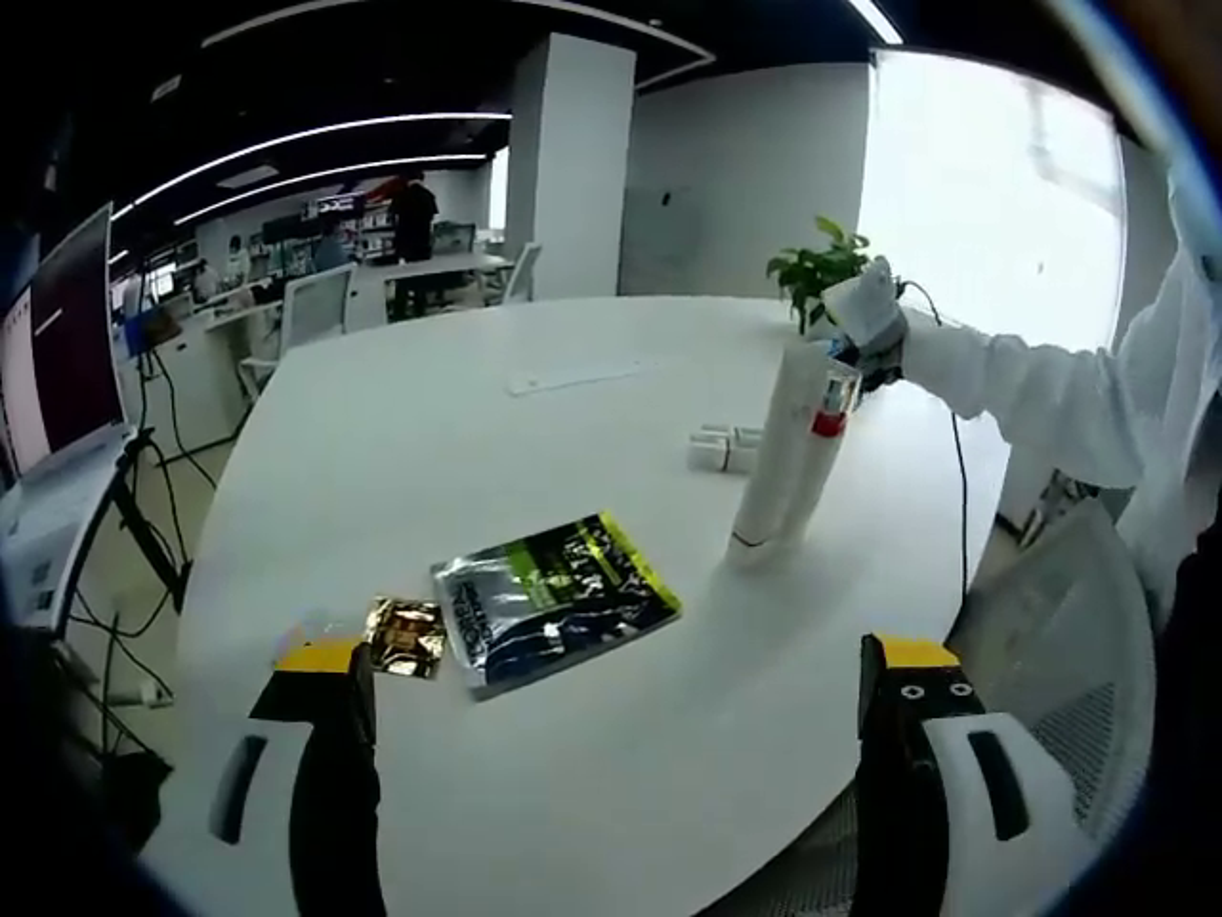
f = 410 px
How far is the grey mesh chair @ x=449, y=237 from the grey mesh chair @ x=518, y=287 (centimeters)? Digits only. 208.1
